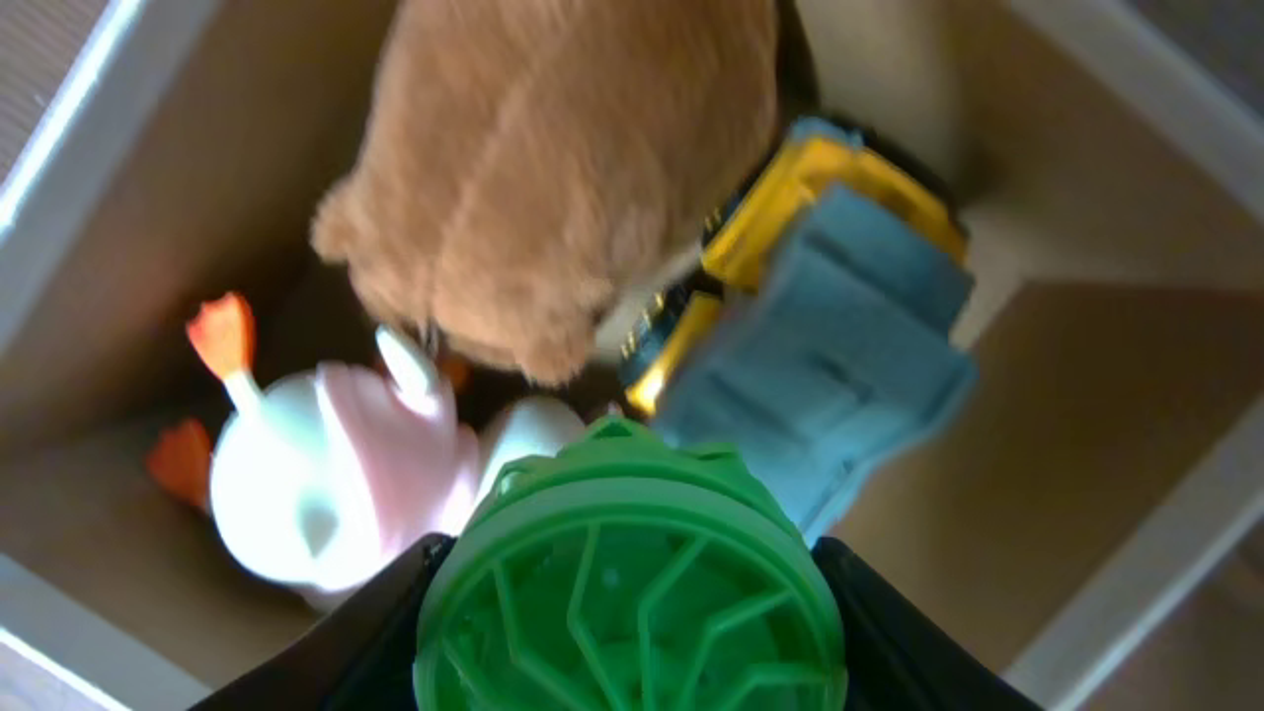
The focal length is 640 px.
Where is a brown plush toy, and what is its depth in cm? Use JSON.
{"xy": [573, 125], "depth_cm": 11.2}
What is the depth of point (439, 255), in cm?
12.6
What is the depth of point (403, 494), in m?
0.141
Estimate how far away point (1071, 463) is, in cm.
13.6
